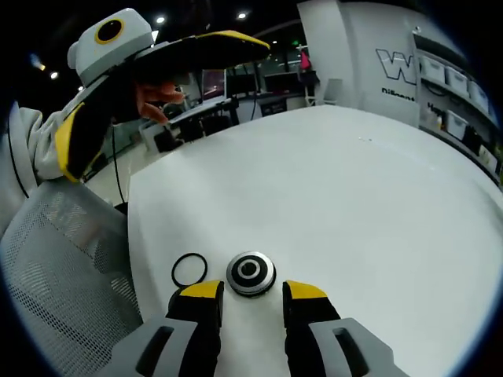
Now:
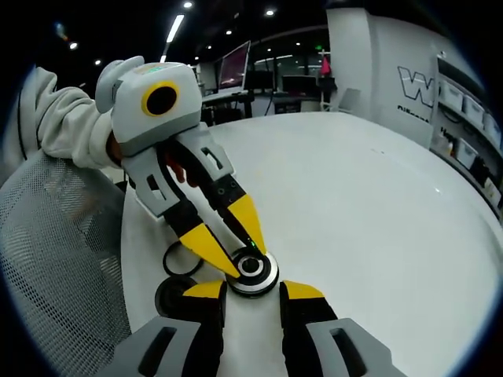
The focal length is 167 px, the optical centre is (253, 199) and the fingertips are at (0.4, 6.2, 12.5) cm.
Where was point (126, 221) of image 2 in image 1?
[132, 237]
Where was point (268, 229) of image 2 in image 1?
[264, 233]
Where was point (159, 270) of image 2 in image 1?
[168, 284]
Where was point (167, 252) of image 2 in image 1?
[175, 265]
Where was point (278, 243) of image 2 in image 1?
[274, 245]
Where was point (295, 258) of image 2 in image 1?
[291, 257]
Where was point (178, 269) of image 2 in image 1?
[186, 280]
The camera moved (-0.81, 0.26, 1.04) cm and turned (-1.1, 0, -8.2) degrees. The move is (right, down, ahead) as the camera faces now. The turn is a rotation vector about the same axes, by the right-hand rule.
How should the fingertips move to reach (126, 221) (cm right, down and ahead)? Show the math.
Same point in image 1: (132, 237)
Lens distortion: too large to triangulate
Depth by eye ≈ 18.9 cm
Right of the camera ≈ -18.4 cm
Down from the camera ≈ 3.2 cm
From the fingertips = (right, down, depth) - fingertips = (-18.4, 3.2, 18.9) - (0.4, 6.2, 12.5) = (-18.8, -3.0, 6.4) cm
Is that point where the fingertips would close? no
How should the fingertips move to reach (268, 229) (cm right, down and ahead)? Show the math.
Same point in image 1: (264, 233)
Lens distortion: small
Without the rotation = (264, 233) rotated by (1.1, 0, 8.2) degrees = (259, 231)
Parallax in x = 259 - 268 = -9 px, too small to triangulate
Depth by eye ≈ 17.2 cm
Right of the camera = (x - centre x) × depth / focal length = (268 - 253) × 17.2 / 167 = 1.5 cm
Down from the camera = (y - centre y) × depth / focal length = (229 - 199) × 17.2 / 167 = 3.1 cm
From the fingertips = (right, down, depth) - fingertips = (1.5, 3.1, 17.2) - (0.4, 6.2, 12.5) = (1.1, -3.1, 4.7) cm
Is that point where the fingertips would close? no
